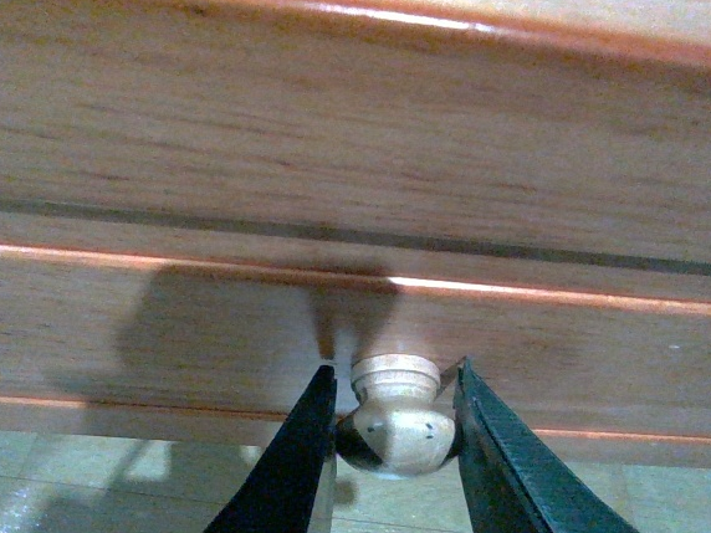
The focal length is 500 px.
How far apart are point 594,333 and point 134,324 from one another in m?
0.08

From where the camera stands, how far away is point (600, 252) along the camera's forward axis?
68 millimetres

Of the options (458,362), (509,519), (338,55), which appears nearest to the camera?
(338,55)

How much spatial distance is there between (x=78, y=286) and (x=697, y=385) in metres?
0.12

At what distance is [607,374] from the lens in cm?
9.7

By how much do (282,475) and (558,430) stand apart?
0.09 m

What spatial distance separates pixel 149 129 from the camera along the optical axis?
53mm

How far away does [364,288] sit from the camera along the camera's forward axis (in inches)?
2.96

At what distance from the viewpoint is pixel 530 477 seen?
0.07m

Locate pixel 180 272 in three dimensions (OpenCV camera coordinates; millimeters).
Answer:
(-25, 1, 72)

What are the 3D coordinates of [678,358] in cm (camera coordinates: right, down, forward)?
(6.0, 1.7, 9.2)

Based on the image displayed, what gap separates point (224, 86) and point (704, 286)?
74mm

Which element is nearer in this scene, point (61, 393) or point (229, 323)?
point (229, 323)

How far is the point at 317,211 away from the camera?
6.2 cm

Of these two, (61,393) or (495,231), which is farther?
(61,393)

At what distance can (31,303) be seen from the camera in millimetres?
79

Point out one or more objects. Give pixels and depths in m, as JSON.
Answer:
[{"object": "round wooden drawer knob", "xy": [397, 413], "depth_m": 0.084}]

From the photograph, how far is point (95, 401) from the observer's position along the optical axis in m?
0.12
